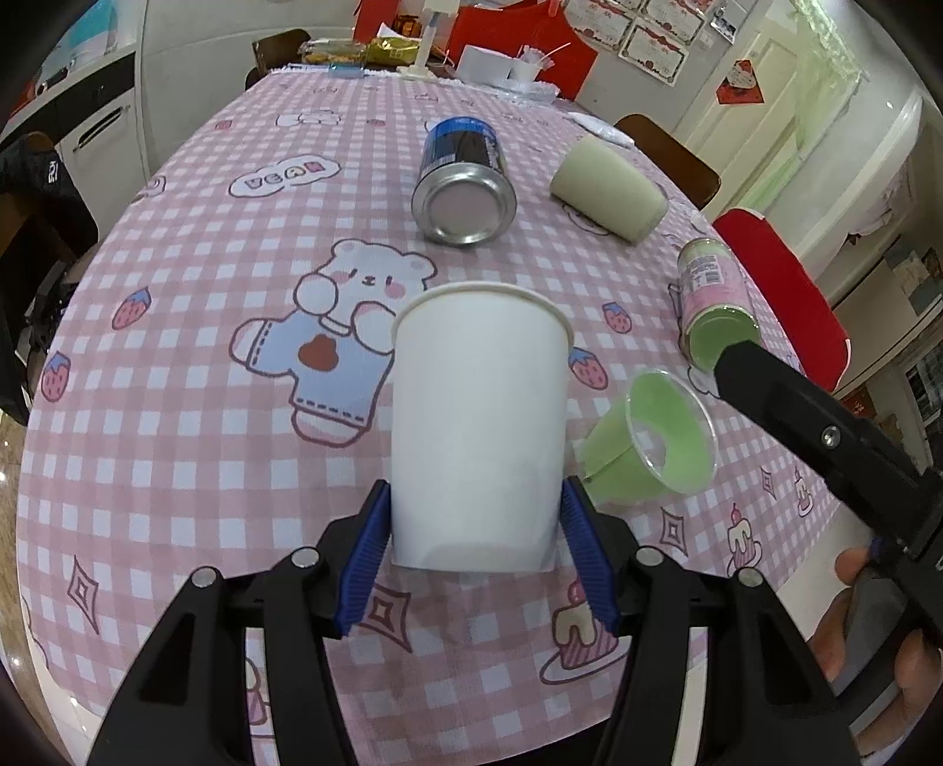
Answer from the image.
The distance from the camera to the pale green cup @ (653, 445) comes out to 19.9 cm.
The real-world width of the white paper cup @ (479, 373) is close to 5.5 cm.
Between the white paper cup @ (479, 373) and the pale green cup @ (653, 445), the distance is 14.7 cm.
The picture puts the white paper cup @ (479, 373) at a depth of 10.5 cm.
